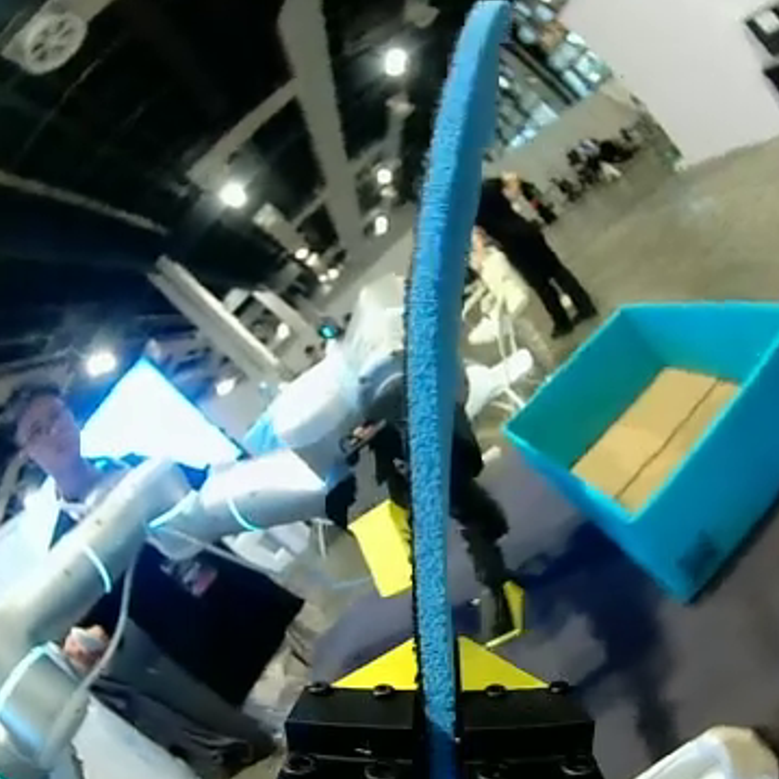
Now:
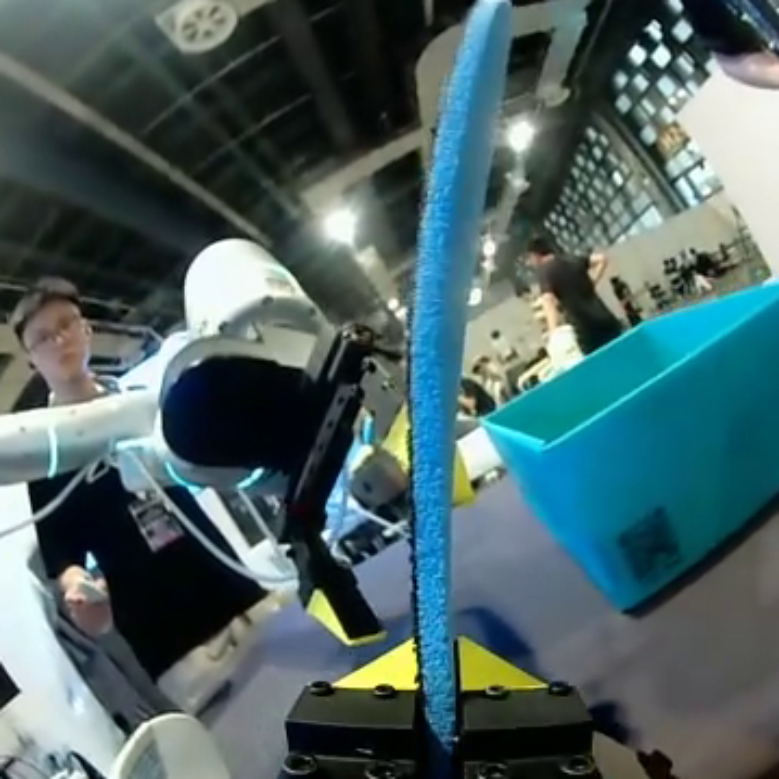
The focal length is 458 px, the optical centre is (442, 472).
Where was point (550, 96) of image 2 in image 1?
[418, 17]
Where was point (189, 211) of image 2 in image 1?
[80, 224]
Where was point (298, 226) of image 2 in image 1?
[189, 205]
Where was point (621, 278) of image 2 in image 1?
[527, 180]
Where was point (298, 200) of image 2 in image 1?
[184, 180]
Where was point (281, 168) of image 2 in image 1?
[160, 155]
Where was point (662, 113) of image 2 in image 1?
[538, 12]
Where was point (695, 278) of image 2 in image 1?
[602, 167]
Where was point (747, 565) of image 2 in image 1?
[768, 554]
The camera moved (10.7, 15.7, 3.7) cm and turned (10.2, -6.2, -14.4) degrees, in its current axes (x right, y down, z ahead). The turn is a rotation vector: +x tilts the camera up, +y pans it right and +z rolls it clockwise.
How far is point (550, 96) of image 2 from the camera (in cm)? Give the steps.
Same point in image 1: (418, 17)
Lens distortion: too large to triangulate
Estimated depth ≈ 509.5 cm
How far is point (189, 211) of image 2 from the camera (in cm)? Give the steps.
Same point in image 1: (80, 224)
Lens distortion: too large to triangulate
Estimated depth ≈ 460.6 cm
